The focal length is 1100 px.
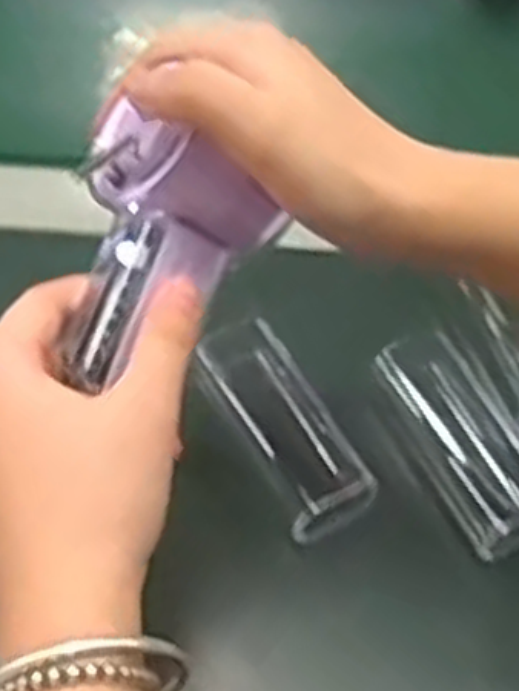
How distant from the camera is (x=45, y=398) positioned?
0.338m

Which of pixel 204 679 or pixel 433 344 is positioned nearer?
pixel 204 679

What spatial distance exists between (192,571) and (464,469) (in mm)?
126

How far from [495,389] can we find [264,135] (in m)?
0.227

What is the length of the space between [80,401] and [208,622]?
0.524 ft

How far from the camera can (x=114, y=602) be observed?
0.316 m

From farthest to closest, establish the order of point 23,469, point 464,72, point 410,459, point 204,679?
1. point 464,72
2. point 410,459
3. point 204,679
4. point 23,469

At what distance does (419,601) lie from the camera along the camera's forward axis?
1.529ft

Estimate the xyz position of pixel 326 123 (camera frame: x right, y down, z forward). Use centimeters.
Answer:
(2.1, -7.1, 34.7)

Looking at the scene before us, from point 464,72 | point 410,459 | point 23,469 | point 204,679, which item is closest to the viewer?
point 23,469

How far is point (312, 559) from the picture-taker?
0.475 metres

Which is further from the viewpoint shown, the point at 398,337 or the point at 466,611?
the point at 398,337

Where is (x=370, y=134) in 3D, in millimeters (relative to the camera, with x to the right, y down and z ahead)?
(37, -69, 358)

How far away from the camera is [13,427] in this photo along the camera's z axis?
333 millimetres

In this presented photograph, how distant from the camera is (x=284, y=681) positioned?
0.446 m

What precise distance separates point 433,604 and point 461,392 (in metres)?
0.097

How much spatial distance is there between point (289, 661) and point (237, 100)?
0.234 metres

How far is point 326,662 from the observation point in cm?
45.2

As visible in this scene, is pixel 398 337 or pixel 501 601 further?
pixel 398 337

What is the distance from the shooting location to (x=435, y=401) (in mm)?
504

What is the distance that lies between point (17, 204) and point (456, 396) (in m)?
0.247

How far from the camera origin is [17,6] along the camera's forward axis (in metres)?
0.745

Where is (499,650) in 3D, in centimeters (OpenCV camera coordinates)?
(9.5, 12.1, 45.8)
